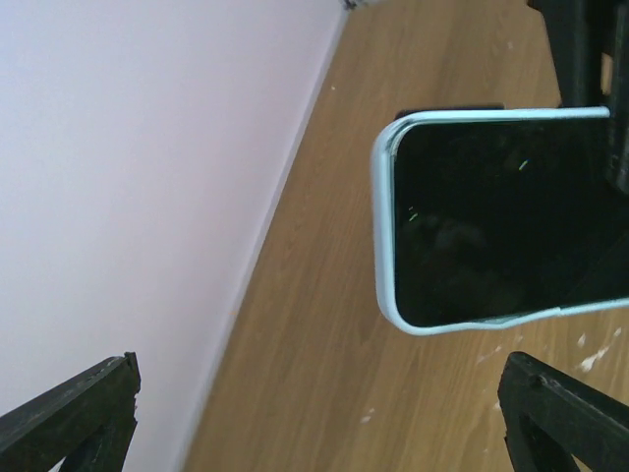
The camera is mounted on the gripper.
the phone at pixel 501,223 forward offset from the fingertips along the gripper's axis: 53 millimeters.
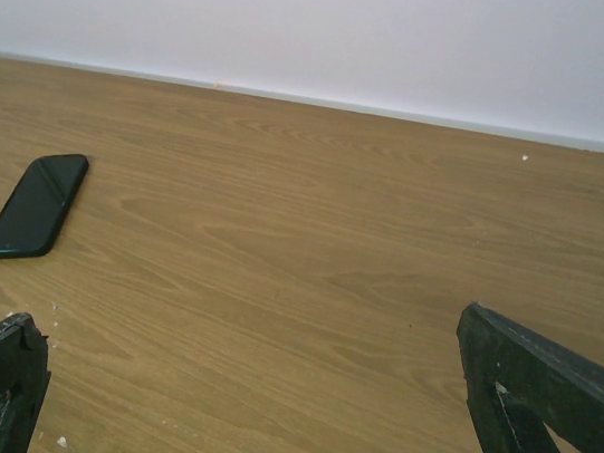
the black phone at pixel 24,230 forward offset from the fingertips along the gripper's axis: 325 millimeters.
